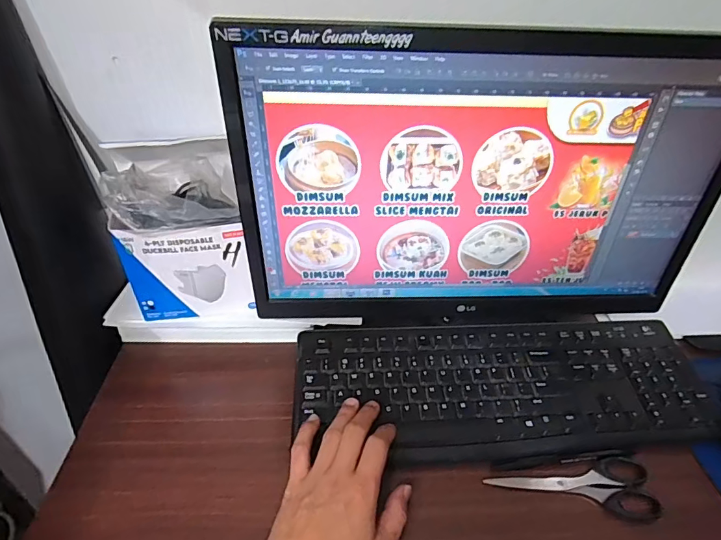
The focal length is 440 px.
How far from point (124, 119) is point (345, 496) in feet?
1.366

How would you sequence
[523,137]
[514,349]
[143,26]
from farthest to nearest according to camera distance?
[514,349] → [143,26] → [523,137]

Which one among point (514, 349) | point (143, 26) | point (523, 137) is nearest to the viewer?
point (523, 137)

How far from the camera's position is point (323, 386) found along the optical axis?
1.510 ft

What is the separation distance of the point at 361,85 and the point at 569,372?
0.369m

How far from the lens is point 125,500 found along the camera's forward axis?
1.292ft

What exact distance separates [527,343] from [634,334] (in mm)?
136

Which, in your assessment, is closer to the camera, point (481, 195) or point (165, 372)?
point (481, 195)

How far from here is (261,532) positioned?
1.238 feet

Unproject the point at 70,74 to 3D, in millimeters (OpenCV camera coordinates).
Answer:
(-276, -186, 438)

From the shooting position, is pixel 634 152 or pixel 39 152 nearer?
pixel 634 152

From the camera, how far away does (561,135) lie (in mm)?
367

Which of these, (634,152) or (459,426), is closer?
(634,152)

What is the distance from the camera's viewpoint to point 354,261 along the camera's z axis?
0.435 meters

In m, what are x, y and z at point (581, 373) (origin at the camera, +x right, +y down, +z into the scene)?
(0.244, 0.114, 0.476)

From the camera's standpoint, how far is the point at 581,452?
422mm

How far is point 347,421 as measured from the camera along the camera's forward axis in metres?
0.397

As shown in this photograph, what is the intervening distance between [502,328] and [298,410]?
9.94 inches

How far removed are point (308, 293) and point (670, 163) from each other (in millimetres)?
356

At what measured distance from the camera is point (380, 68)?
33.2cm

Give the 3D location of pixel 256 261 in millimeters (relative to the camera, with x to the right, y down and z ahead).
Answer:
(-98, -8, 425)

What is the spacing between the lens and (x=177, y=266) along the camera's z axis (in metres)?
0.460

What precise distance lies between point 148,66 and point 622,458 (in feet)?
1.950
